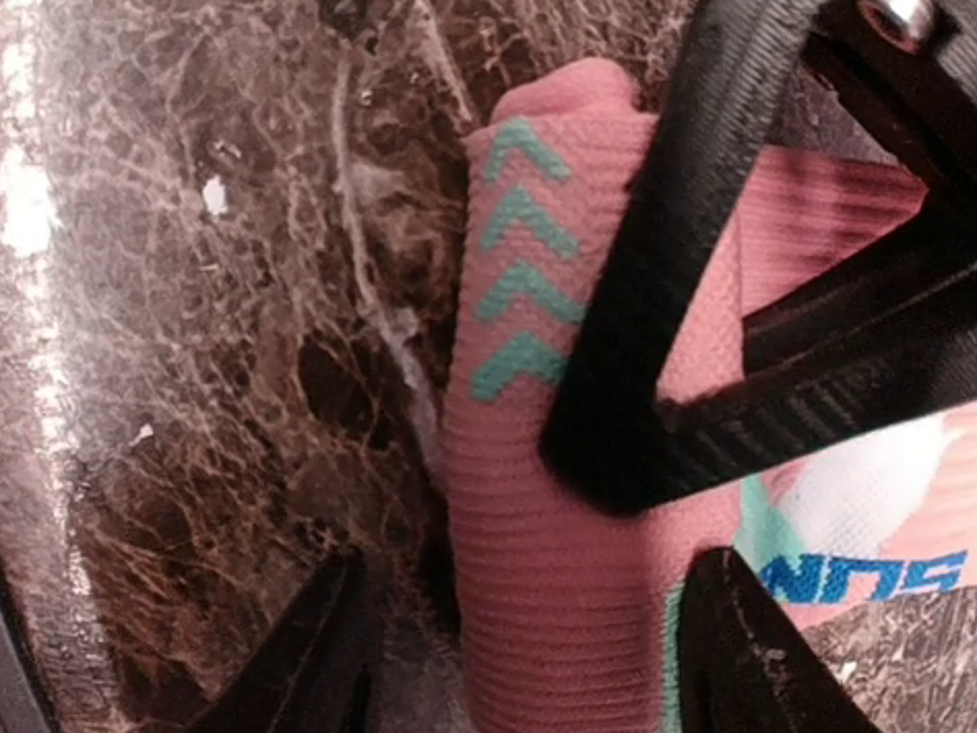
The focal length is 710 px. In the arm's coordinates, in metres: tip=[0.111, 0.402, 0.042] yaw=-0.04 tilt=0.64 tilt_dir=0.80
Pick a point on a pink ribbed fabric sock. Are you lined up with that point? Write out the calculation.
Pink ribbed fabric sock: at (938, 504)
Going straight down, the gripper lands at: (507, 562)
Error right in the image ≈ 0.082 m
Error up in the image ≈ -0.007 m, after correcting for the viewing angle (in raw pixels, the point is above the landing spot)
Image right, in the arm's axes = (cos(yaw), sin(yaw)) = (cos(-0.04), sin(-0.04)) = (0.999, -0.040)
Image up, in the arm's axes = (-sin(yaw), cos(yaw)) = (0.040, 0.999)
Move = error right * image right + error up * image up = 0.082 * (0.999, -0.040) + (-0.007) * (0.040, 0.999) = (0.082, -0.010) m
Target = tip + move = (0.111, 0.402) + (0.082, -0.010) = (0.193, 0.392) m
Length of the move = sqrt(0.082^2 + (-0.010)^2) = 0.083 m
Lined up (within 0.02 m)? 0.083 >= 0.02, so no
